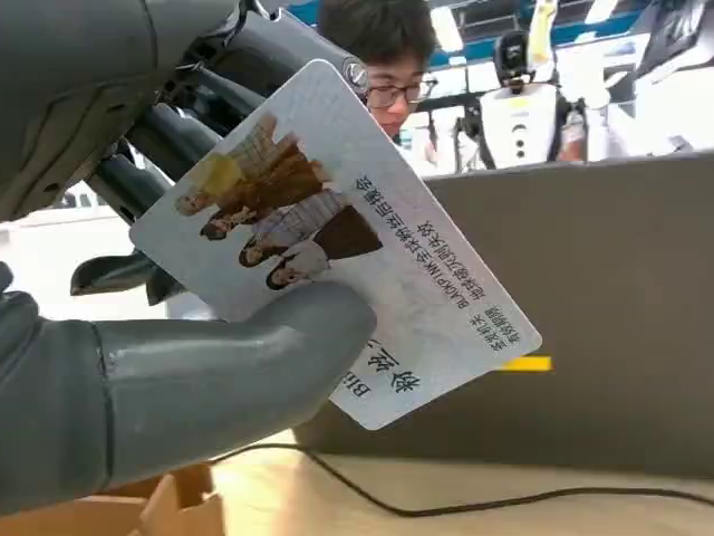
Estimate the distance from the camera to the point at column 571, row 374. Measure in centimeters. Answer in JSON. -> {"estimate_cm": 31.3}
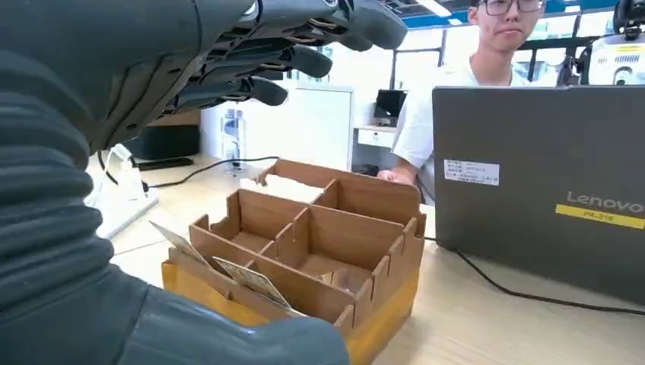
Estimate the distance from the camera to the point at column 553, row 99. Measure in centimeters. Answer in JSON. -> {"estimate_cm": 31.4}
